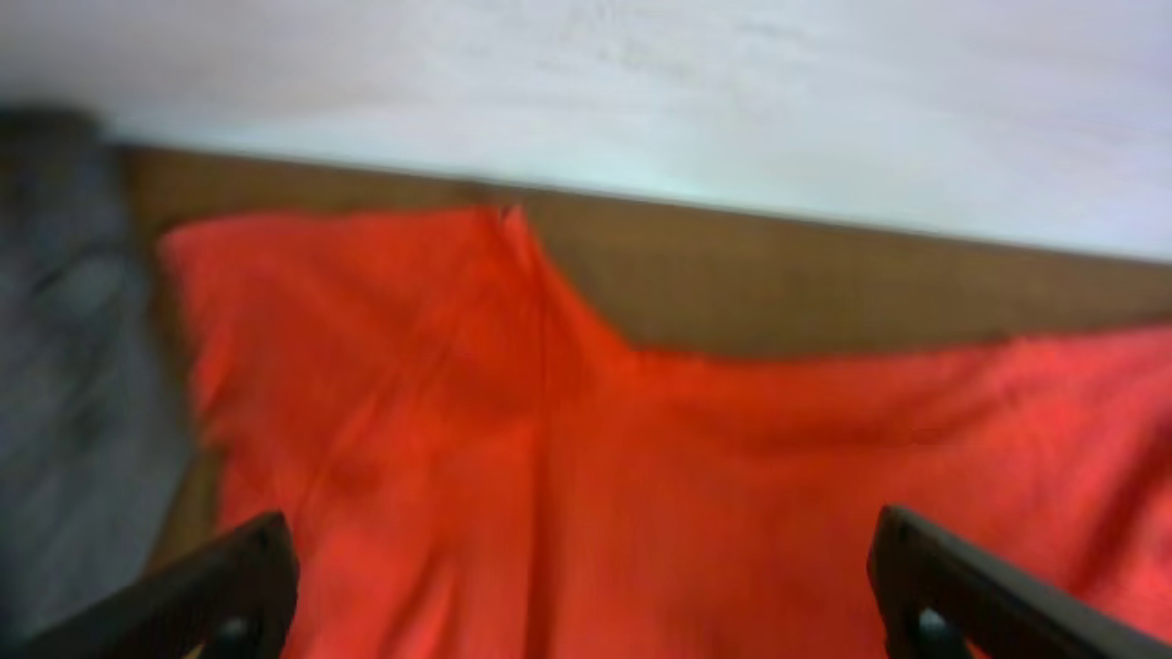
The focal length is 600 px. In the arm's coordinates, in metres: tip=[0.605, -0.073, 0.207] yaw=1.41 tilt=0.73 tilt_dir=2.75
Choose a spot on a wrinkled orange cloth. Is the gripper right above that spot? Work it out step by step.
Wrinkled orange cloth: at (559, 493)
Spot straight below the gripper: (499, 499)
Error right in the picture ≈ 0.030 m
Error up in the picture ≈ 0.003 m
Picture right, in the arm's axes = (cos(yaw), sin(yaw)) = (cos(1.41), sin(1.41)) = (0.160, 0.987)
Picture up, in the arm's axes = (-sin(yaw), cos(yaw)) = (-0.987, 0.160)
Move = error right · picture right + error up · picture up = 0.030 · (0.160, 0.987) + 0.003 · (-0.987, 0.160) = (0.002, 0.030) m
Target = tip + move = (0.605, -0.073) + (0.002, 0.030) = (0.607, -0.043) m
Length of the move = √(0.002² + 0.030²) = 0.030 m
Lined up (within 0.02 m)? 0.030 ≥ 0.02, so no
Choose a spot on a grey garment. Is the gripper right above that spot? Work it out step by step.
Grey garment: at (96, 440)
Spot straight below the gripper: (499, 499)
Error right in the picture ≈ -0.177 m
Error up in the picture ≈ 0.023 m
Picture right, in the arm's axes = (cos(yaw), sin(yaw)) = (cos(1.41), sin(1.41)) = (0.160, 0.987)
Picture up, in the arm's axes = (-sin(yaw), cos(yaw)) = (-0.987, 0.160)
Move = error right · picture right + error up · picture up = -0.177 · (0.160, 0.987) + 0.023 · (-0.987, 0.160) = (-0.051, -0.171) m
Target = tip + move = (0.605, -0.073) + (-0.051, -0.171) = (0.554, -0.244) m
Length of the move = √((-0.051)² + (-0.171)²) = 0.178 m
Lined up (within 0.02 m)? 0.178 ≥ 0.02, so no
